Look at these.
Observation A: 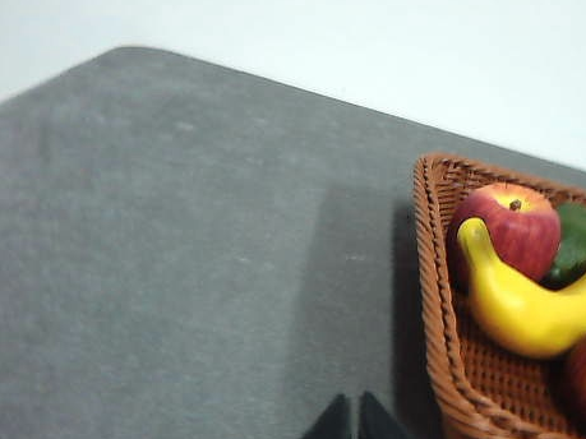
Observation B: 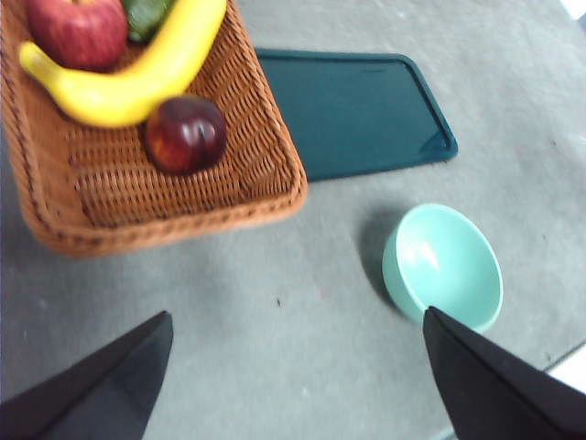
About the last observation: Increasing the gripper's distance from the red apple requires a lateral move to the right.
